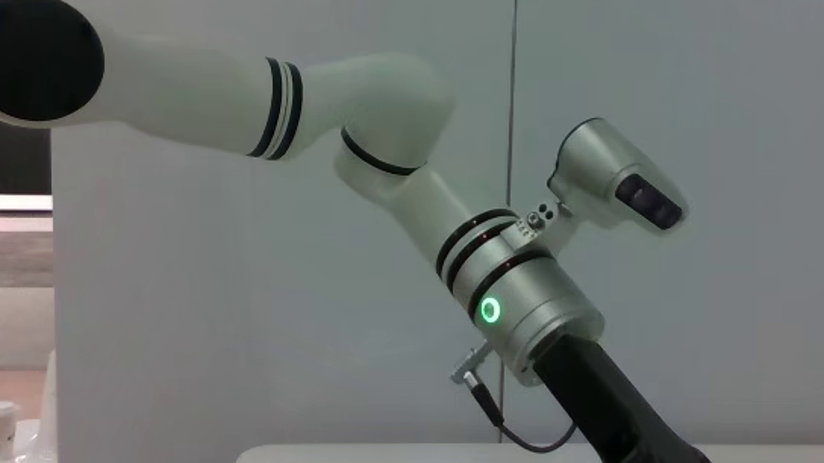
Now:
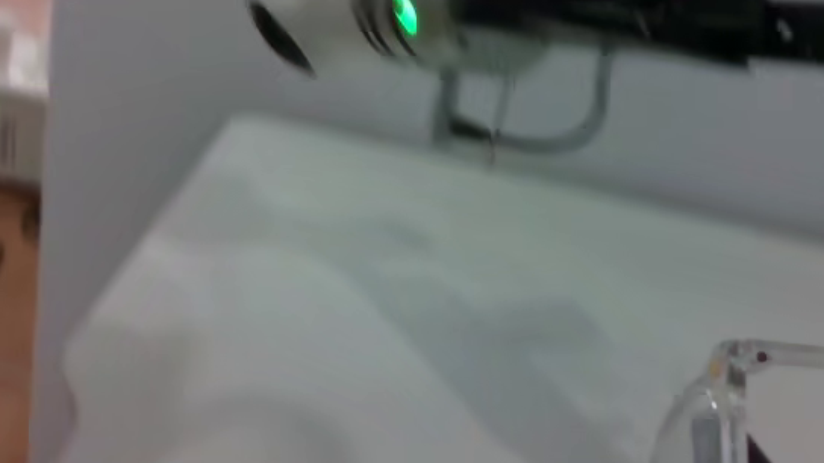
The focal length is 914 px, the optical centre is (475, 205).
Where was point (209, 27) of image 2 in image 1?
[208, 368]
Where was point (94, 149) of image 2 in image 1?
out of view
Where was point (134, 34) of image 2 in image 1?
[135, 391]
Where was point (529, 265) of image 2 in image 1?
out of view
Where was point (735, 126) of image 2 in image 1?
[729, 350]
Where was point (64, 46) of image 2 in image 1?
[69, 418]
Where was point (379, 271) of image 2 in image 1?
out of view
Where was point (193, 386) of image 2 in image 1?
out of view
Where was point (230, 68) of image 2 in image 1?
[233, 403]
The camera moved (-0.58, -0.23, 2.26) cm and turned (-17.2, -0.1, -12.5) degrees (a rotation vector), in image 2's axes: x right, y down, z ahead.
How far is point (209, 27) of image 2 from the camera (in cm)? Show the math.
In image 1: (208, 368)
Lens distortion: small
With the camera's turn undone = (208, 368) rotated by (17.2, 0.1, 12.5) degrees = (210, 32)
Disparity in y = 32 - 27 = 5 px, too small to triangulate
Depth: about 73.9 cm
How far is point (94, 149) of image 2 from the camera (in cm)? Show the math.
In image 1: out of view, so can't triangulate
Depth: about 78.2 cm
